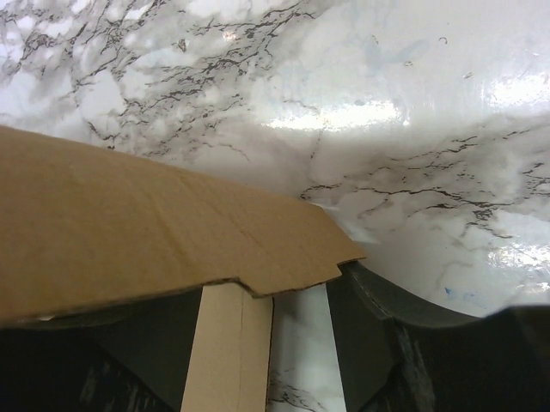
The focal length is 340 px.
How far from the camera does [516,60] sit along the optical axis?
108mm

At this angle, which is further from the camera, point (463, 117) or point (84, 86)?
point (84, 86)

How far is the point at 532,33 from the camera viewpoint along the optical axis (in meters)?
0.11

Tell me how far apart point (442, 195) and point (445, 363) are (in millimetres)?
91

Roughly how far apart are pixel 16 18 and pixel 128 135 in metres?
0.14

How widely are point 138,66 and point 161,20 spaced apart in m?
0.03

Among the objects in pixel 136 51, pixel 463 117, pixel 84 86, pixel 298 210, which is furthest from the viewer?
pixel 84 86

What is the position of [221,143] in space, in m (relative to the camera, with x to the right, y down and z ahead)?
(-0.028, -0.032, 0.171)

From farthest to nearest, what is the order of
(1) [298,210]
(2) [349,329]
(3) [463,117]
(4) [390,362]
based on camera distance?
(1) [298,210]
(3) [463,117]
(2) [349,329]
(4) [390,362]

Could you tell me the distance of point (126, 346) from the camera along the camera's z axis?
73 millimetres

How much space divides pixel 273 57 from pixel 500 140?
0.10 m

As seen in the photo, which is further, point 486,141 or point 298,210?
point 298,210

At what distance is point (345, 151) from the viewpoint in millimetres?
141

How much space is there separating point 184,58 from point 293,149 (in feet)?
0.26

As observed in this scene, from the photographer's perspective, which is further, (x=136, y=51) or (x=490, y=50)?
(x=136, y=51)

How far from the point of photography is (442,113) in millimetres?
122

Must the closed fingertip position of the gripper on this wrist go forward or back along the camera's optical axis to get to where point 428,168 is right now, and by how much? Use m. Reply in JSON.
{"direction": "back", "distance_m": 0.022}

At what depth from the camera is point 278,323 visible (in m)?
0.17

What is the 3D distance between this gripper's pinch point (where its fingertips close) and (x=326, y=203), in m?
0.04

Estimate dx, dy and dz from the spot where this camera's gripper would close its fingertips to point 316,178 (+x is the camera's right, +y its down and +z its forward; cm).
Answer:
(2.3, -3.3, 0.0)

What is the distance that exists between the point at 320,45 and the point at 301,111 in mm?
27

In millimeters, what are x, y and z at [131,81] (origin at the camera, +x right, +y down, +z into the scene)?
(-85, -74, 195)

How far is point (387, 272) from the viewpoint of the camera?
14.2 centimetres

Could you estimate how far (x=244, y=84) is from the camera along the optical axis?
0.16 meters

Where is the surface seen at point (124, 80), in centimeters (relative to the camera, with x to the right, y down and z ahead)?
(-9.0, -7.5, 19.7)

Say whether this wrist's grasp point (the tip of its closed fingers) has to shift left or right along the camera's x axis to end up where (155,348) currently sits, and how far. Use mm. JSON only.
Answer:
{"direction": "left", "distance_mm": 27}

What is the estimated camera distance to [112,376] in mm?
67
